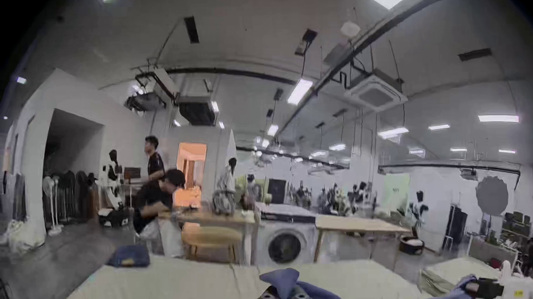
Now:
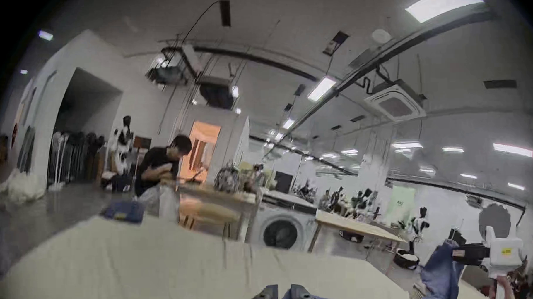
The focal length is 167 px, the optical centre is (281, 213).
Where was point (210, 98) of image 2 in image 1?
[191, 117]
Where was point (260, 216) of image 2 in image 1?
[262, 234]
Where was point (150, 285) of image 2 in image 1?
out of view
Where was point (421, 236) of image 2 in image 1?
[422, 220]
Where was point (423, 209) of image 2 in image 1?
[420, 193]
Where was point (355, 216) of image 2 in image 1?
[354, 211]
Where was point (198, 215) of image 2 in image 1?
[201, 242]
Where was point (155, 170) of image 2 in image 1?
[152, 206]
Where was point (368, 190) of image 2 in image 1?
[362, 183]
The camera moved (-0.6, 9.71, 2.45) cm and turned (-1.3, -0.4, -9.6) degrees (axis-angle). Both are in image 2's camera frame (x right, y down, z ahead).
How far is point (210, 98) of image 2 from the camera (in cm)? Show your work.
In image 1: (191, 117)
Lens distortion: too large to triangulate
Depth by eye ≈ 451.0 cm
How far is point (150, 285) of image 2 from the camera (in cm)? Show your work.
In image 1: out of view, so can't triangulate
Depth by eye ≈ 40.9 cm
